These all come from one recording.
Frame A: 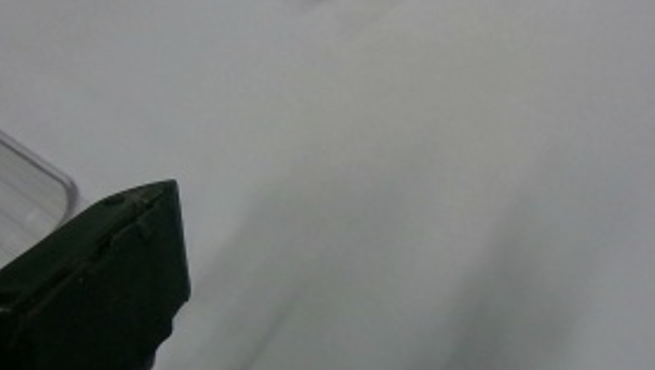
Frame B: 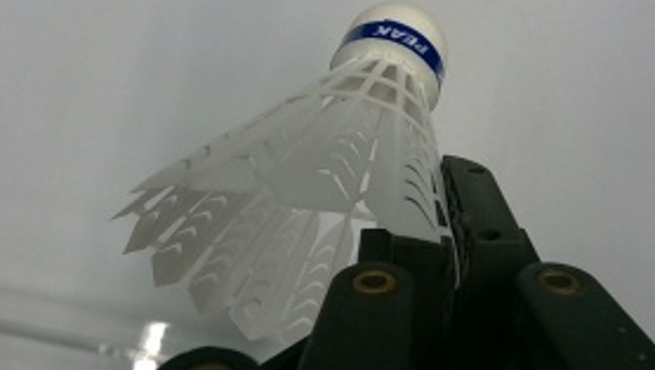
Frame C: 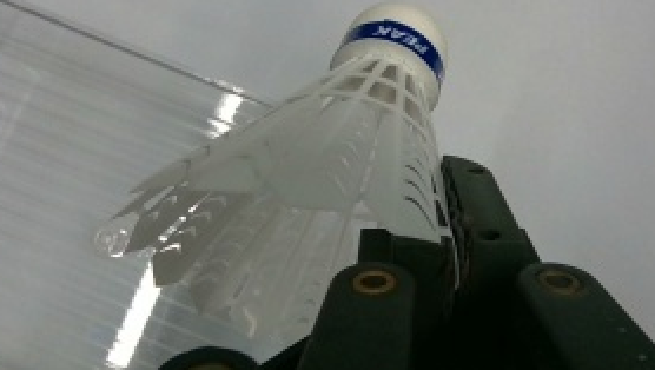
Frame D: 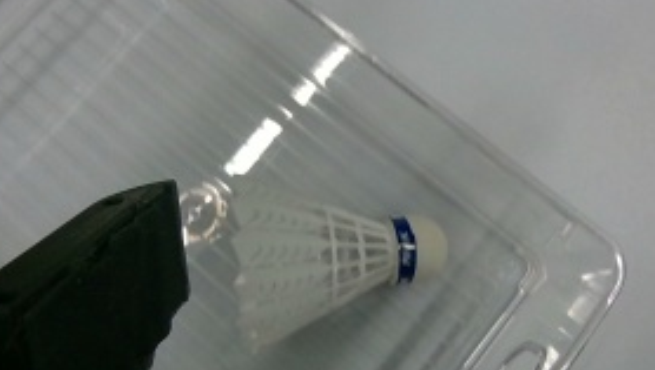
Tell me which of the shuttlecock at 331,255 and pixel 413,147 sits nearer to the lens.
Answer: Pretty sure it's the shuttlecock at 331,255.
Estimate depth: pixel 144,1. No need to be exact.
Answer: It's about 24 centimetres away.
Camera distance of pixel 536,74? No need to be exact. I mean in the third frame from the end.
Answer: Somewhere near 26 centimetres.
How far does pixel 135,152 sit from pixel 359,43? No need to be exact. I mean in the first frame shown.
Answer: I get 12 centimetres.
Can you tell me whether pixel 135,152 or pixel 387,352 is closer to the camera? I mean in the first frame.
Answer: Pretty sure it's pixel 387,352.
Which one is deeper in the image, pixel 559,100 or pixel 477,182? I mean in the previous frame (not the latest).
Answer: The more distant is pixel 559,100.
